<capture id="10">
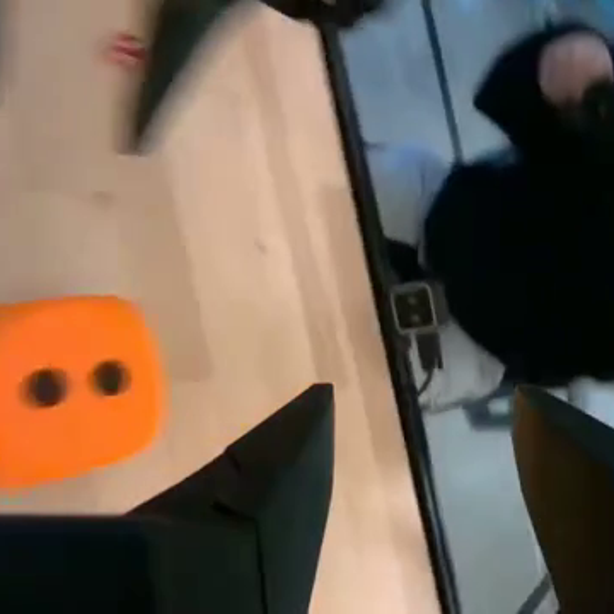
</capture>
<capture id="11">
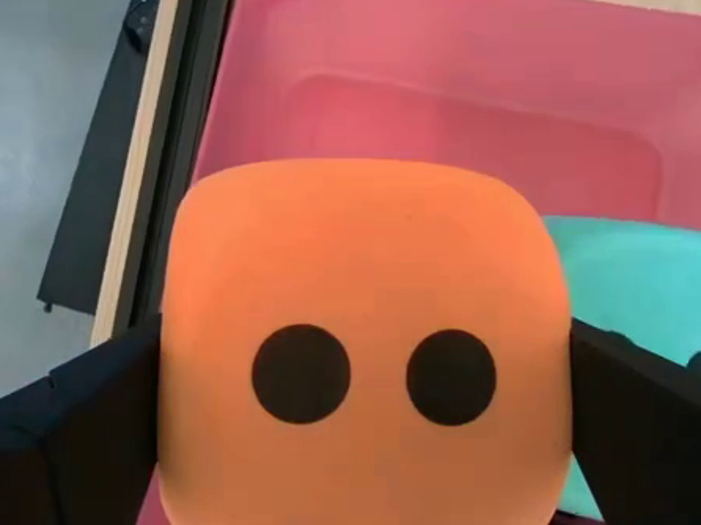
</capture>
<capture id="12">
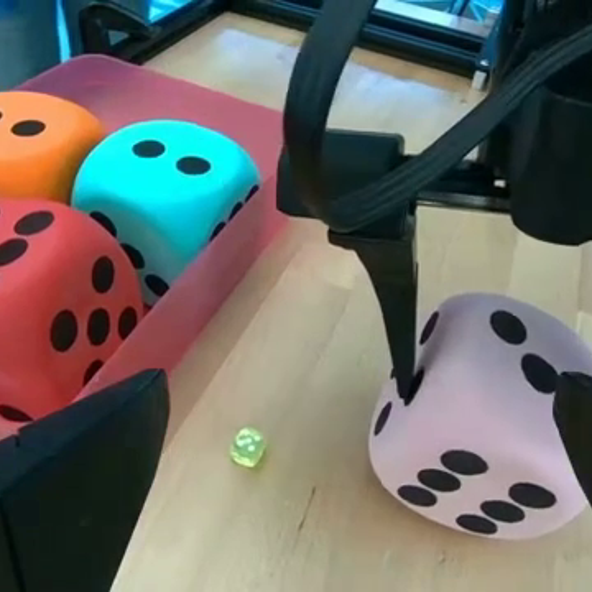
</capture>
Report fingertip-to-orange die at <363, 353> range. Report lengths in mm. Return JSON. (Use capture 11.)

{"result_mm": 24}

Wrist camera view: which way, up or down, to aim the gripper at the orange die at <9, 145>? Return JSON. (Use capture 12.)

{"result": "up"}

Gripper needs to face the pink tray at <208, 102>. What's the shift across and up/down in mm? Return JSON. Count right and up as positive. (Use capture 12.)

{"right_mm": -77, "up_mm": 59}

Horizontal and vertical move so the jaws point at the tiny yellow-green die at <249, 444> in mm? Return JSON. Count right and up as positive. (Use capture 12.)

{"right_mm": -39, "up_mm": -101}

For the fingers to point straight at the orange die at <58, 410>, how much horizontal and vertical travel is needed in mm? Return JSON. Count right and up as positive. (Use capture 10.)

{"right_mm": -151, "up_mm": -71}

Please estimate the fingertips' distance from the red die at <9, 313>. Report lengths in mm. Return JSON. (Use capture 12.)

{"result_mm": 142}

